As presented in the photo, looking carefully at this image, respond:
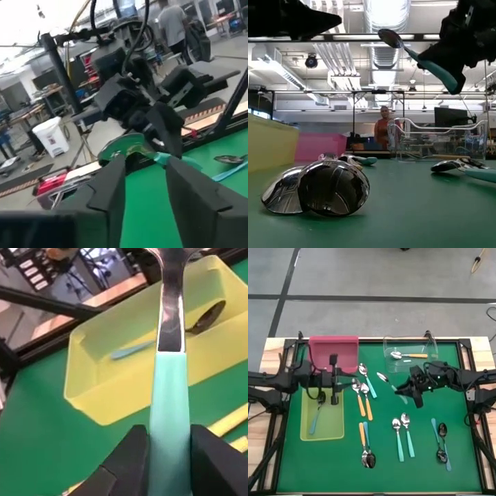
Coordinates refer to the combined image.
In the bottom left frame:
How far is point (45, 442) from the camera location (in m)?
0.464

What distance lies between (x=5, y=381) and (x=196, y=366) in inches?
17.86

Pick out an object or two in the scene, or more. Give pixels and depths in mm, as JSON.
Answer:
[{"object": "spoon", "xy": [166, 361], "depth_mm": 104}]

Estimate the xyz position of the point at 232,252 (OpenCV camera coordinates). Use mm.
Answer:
(192, -211, 559)

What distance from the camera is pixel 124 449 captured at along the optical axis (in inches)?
3.31

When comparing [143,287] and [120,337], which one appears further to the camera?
[143,287]

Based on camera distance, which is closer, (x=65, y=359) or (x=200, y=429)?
(x=200, y=429)

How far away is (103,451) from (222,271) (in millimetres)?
300

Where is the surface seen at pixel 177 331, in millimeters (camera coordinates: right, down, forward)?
(18, -13, 107)

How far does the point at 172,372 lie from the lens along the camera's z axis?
10.3 centimetres

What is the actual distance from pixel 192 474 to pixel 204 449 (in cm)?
1.3

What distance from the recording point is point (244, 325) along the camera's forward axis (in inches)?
13.43

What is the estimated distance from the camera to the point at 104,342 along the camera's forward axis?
0.536 m

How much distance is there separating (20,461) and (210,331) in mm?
321

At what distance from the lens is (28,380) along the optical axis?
0.651 m

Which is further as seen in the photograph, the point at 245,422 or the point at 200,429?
the point at 245,422

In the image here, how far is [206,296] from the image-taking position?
49.6cm

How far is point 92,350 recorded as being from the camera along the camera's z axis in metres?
0.535
